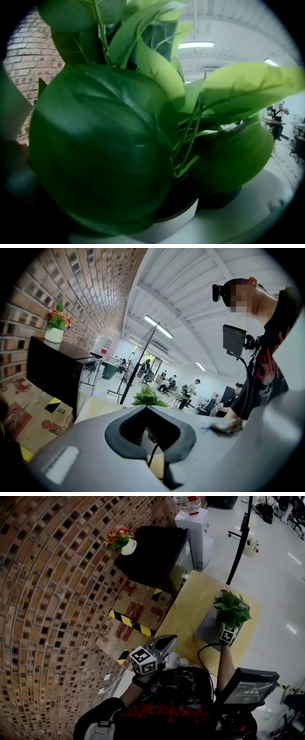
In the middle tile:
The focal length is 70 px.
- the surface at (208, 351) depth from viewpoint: 2.7 m
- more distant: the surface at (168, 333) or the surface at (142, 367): the surface at (142, 367)
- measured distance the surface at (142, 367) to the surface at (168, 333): 2.3 m
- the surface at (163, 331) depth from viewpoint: 2.4 m
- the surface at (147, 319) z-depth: 2.1 m
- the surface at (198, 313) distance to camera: 1.4 m
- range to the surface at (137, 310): 2.4 m
